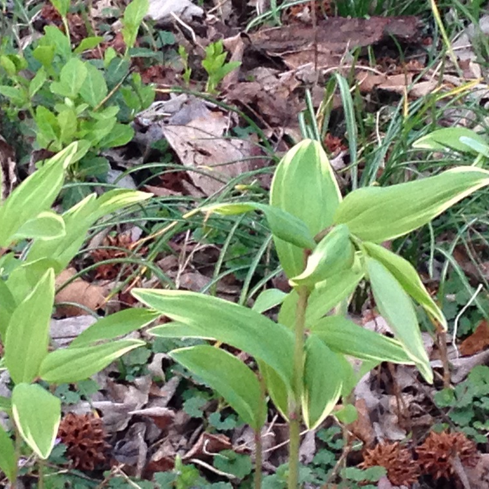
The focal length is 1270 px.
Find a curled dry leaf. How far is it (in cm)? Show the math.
Pixel: (77, 295)
Edge pixels: (55, 286), (104, 302)
Apparent size = sqrt((104 - 55)^2 + (302 - 286)^2) = 52 px
Real size: about 3.8 cm
Depth = focal length * real size / apparent size = 1270 * 3.8 / 52 = 92.8 cm
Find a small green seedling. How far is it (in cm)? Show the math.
Pixel: (216, 65)
Edge pixels: (214, 92), (219, 40)
Apparent size = sqrt((219 - 214)^2 + (92 - 40)^2) = 52 px
Real size: about 4.5 cm
Depth = focal length * real size / apparent size = 1270 * 4.5 / 52 = 109.9 cm
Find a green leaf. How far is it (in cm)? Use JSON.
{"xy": [407, 203], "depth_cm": 58.6}
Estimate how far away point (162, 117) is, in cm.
111.8
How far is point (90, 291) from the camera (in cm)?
92.8
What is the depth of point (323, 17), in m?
1.268
